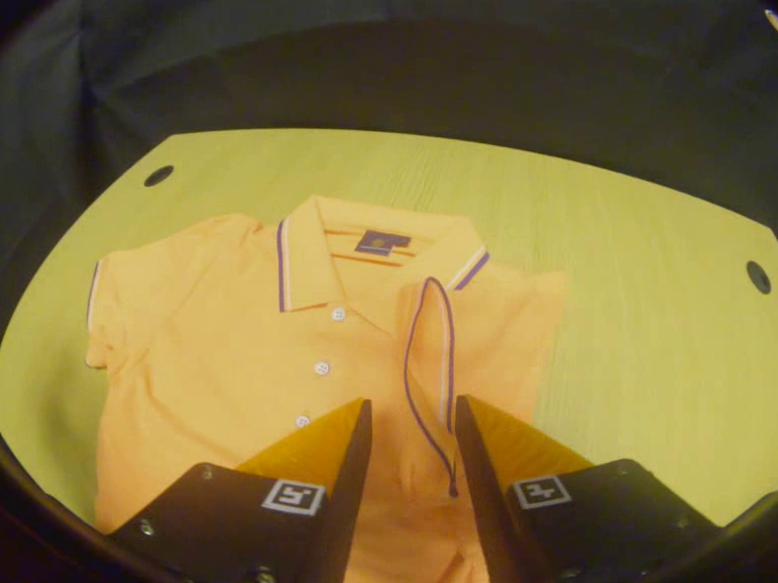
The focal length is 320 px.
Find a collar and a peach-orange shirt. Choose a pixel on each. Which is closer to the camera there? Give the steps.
Collar: pixel (454, 257), depth ≈ 25.3 cm
Peach-orange shirt: pixel (261, 323), depth ≈ 20.7 cm
Compare the depths: 20.7 < 25.3
Answer: peach-orange shirt
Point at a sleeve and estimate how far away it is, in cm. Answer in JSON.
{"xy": [145, 280], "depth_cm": 22.7}
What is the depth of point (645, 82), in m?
0.26
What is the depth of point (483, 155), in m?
0.37
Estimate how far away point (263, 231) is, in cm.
26.3
